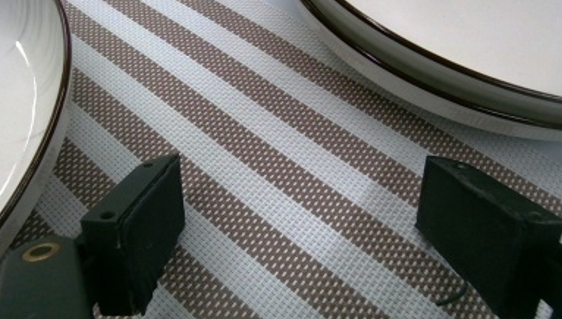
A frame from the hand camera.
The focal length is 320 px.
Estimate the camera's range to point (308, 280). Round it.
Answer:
9 centimetres
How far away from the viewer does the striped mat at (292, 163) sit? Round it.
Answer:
11 centimetres
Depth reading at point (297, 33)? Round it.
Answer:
14 centimetres
